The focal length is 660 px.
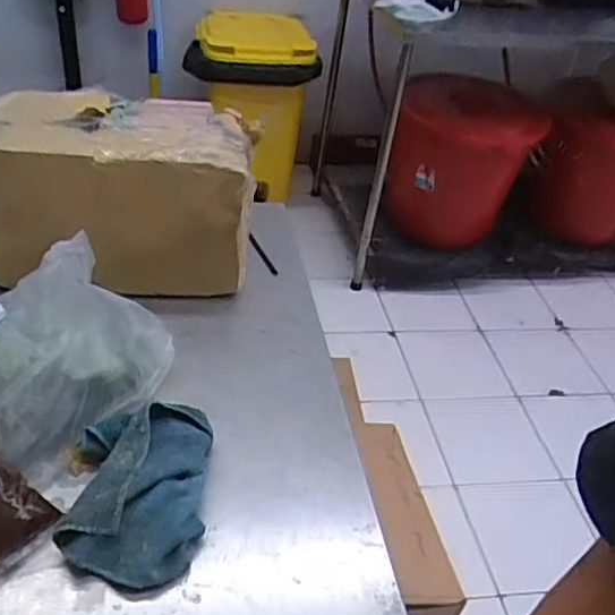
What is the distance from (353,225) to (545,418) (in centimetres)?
88.7

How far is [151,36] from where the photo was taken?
2283mm

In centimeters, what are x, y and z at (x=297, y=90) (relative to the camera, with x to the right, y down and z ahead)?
(-3.6, -71.4, 223.3)

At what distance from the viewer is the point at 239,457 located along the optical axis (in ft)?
2.294

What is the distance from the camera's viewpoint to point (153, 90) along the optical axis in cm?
263.0

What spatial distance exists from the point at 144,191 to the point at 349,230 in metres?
1.560

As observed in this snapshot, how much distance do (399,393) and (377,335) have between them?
0.746 feet

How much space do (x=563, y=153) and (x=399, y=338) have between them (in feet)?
2.591

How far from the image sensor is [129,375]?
0.695 m

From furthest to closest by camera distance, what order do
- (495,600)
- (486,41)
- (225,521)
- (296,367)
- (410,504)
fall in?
(486,41), (495,600), (410,504), (296,367), (225,521)

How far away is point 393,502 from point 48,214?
2.624ft

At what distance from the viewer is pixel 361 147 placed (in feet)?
9.203

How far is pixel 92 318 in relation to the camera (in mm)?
695

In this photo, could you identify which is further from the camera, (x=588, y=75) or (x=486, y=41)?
(x=588, y=75)

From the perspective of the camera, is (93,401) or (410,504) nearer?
(93,401)

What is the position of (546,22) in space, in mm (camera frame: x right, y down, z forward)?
(682, -815, 2005)

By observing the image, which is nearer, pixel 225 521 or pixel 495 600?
pixel 225 521

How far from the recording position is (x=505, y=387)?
2.010 m

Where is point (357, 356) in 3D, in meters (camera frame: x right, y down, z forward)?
(0.149, 0.148, 2.004)

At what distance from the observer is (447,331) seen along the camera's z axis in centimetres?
217.3

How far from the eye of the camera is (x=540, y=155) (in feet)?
7.116

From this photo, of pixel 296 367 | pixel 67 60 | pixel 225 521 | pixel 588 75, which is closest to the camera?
pixel 225 521

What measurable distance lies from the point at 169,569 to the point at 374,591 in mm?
184
